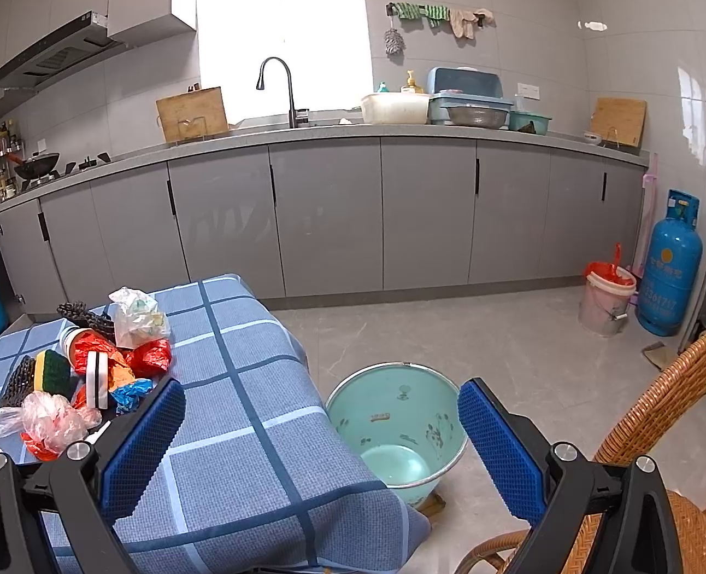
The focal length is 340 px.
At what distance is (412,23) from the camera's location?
1431 millimetres

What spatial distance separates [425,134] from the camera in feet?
3.91

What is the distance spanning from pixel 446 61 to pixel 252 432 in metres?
1.98

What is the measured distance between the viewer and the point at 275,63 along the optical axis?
4.595 feet

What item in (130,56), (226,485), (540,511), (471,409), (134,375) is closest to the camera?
(540,511)

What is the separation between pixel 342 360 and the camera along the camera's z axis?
119.7cm

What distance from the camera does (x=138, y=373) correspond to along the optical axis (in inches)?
14.50

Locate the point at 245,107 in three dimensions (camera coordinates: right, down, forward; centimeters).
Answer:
(-56.5, -97.7, 158.0)

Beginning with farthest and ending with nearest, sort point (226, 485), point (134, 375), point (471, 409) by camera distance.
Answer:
point (134, 375) > point (226, 485) > point (471, 409)

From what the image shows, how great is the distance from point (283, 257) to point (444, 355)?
2.461 feet

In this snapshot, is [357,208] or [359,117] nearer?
[357,208]

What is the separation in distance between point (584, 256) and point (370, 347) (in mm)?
1293

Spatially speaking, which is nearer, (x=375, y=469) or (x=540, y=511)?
(x=540, y=511)

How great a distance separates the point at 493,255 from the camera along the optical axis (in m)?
1.47

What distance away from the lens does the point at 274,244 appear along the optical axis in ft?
4.42

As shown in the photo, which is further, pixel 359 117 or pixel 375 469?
pixel 359 117

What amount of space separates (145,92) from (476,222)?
1907 millimetres

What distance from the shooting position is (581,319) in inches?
51.75

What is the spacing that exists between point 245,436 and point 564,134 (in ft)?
7.87

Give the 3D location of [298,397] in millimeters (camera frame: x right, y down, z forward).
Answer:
(-59, 124, 362)

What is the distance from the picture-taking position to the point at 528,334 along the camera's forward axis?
127.7 cm

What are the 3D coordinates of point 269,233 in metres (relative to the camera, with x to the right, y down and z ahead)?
(-0.334, -0.215, 1.325)

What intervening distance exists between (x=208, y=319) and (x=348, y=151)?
920 mm
